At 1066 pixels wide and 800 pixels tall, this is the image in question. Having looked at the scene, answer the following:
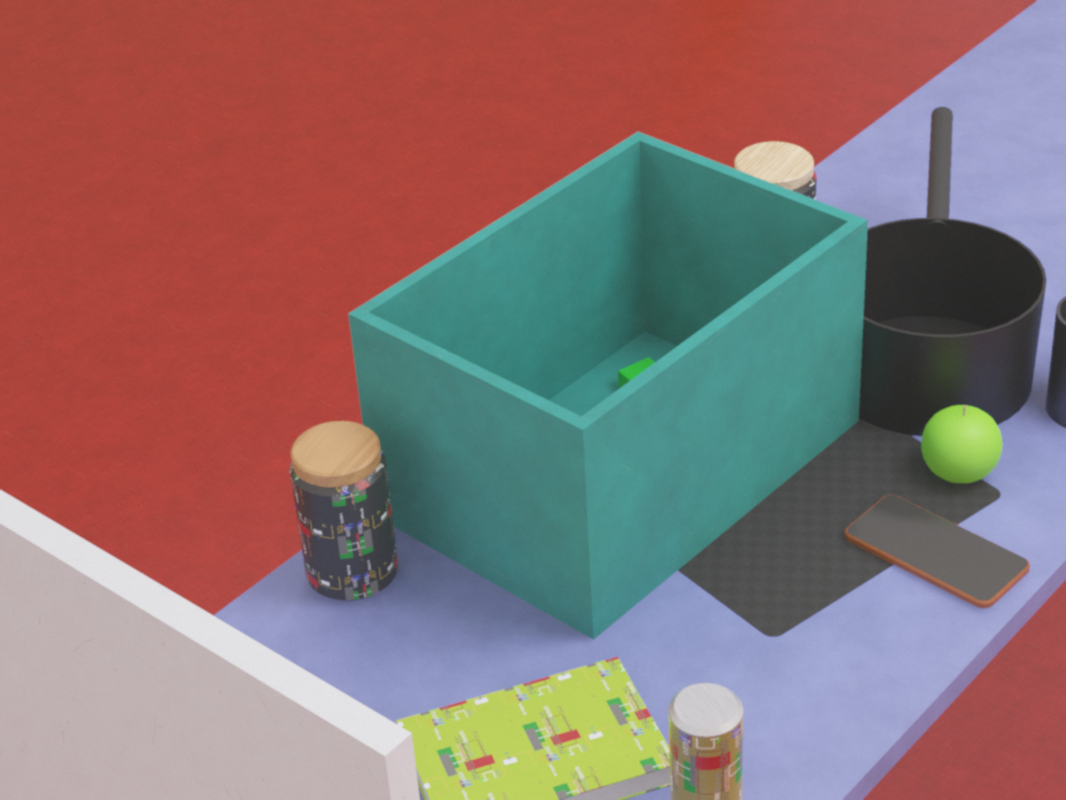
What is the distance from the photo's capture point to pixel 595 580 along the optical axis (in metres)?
1.748

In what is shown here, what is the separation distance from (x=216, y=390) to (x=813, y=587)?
1.938 meters

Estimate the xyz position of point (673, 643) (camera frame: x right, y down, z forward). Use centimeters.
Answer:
(11.6, 20.1, 177.3)

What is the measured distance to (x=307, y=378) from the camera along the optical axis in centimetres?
360.4

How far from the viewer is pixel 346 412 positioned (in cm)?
352.2

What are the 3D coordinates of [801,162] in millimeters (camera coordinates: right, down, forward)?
(275, -243, 2191)

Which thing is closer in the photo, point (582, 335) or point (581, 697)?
point (581, 697)

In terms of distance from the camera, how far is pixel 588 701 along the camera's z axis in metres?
1.693

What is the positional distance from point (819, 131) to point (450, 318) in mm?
2416

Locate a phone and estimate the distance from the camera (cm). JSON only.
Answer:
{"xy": [937, 551], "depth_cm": 183.4}

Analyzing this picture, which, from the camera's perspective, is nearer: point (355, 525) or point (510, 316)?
point (355, 525)

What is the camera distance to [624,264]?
205.8 cm

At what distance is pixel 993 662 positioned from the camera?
297.3 cm

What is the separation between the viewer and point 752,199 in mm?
1936

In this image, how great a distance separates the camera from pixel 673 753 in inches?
60.56

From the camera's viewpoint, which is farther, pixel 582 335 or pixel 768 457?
pixel 582 335

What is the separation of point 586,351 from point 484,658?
40.3 cm

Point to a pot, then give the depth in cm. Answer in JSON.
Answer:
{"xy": [946, 298], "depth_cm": 210.6}

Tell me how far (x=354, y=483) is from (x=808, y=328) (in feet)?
1.378
